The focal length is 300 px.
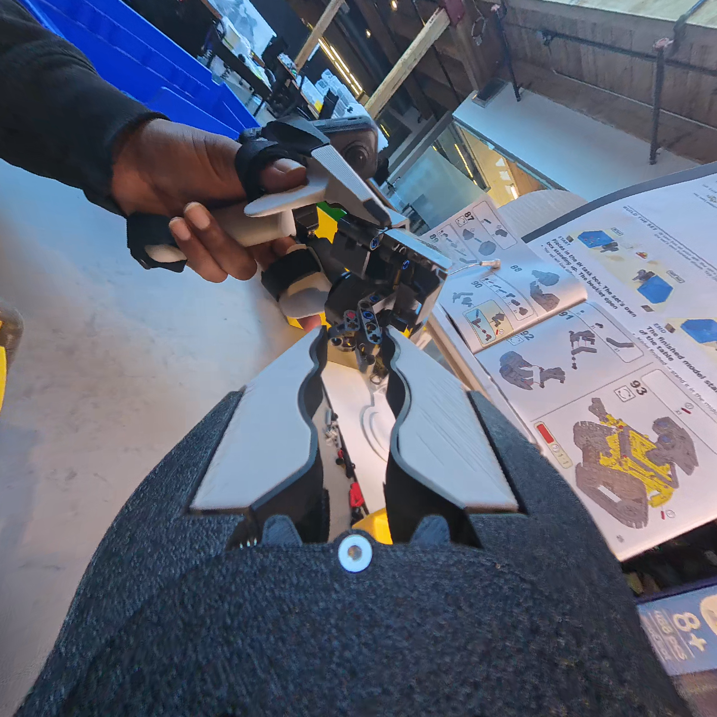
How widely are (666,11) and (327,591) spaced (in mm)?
4425

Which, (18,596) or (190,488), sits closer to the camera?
(190,488)

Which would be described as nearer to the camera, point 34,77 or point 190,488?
point 190,488

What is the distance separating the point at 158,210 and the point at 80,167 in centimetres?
4.7

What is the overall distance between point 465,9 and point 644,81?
2.753 meters

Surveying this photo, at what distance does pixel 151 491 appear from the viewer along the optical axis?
0.065m

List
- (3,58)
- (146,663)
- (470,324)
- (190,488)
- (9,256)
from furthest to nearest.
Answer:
(470,324) > (9,256) > (3,58) > (190,488) > (146,663)

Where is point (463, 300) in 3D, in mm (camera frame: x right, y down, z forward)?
(113, -63, 323)

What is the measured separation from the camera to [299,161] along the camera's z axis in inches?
6.67

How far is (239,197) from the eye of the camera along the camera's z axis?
0.199 meters

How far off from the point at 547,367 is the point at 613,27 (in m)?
5.000

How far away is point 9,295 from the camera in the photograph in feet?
0.630

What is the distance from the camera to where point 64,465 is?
16.2 cm

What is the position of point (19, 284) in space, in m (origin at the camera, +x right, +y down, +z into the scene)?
(-0.226, -0.049, 0.200)

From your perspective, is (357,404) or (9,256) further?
(357,404)

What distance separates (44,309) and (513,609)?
0.290 metres

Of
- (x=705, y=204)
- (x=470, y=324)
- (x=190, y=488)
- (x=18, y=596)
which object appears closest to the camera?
(x=190, y=488)

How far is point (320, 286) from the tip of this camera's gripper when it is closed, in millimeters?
95

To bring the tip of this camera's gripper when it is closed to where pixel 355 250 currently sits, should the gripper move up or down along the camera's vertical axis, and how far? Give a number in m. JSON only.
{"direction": "up", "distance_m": 0.042}

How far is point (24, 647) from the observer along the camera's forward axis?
0.120 meters

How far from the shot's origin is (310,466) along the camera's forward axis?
2.78 inches

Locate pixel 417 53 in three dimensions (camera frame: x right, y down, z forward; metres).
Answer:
(0.873, -4.531, 4.465)

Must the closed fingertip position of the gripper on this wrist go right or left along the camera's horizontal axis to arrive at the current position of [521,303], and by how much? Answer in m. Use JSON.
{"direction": "right", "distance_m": 0.164}

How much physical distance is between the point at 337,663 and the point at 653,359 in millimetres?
341

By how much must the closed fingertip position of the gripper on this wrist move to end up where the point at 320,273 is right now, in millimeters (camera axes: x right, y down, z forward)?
(-29, -51, 79)

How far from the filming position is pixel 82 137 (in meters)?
0.184

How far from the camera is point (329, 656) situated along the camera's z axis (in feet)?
0.134
